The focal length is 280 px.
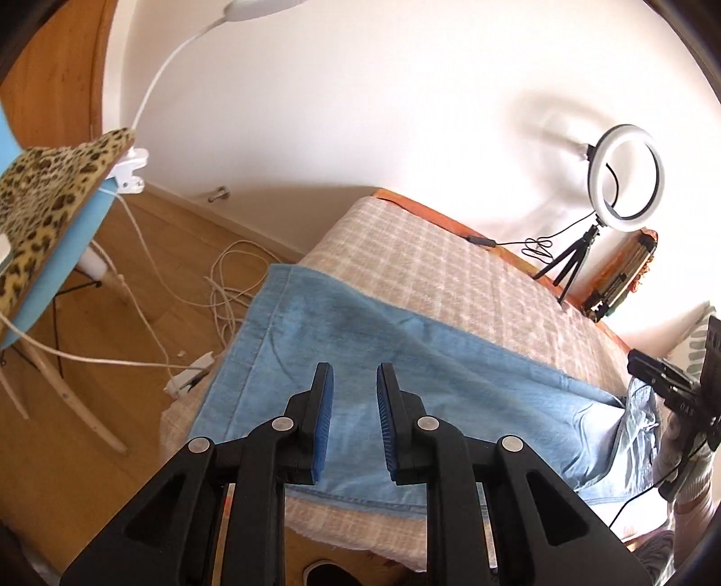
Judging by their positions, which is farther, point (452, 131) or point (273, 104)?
point (273, 104)

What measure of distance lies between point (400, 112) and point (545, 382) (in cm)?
60.1

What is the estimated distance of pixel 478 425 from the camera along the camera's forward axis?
262 mm

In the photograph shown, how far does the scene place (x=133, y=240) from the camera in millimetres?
746

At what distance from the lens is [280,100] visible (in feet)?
1.871

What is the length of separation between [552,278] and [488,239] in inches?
9.33

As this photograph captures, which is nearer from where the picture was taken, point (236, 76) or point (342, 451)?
point (342, 451)

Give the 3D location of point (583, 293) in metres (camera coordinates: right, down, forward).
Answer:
(0.658, -0.015, 0.597)

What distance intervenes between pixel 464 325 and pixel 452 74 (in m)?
0.516

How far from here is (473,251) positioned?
535 millimetres

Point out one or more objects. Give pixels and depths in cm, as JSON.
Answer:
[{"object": "checked blanket", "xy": [450, 270], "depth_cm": 46.0}]

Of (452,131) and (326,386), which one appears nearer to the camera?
(326,386)

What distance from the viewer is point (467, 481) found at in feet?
0.167

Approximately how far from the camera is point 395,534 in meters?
0.174

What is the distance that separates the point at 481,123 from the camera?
0.467 meters

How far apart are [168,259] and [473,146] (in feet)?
3.030

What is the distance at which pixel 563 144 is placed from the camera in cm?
41.4

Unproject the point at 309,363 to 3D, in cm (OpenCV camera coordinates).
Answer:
(-4.4, 6.3, 26.5)
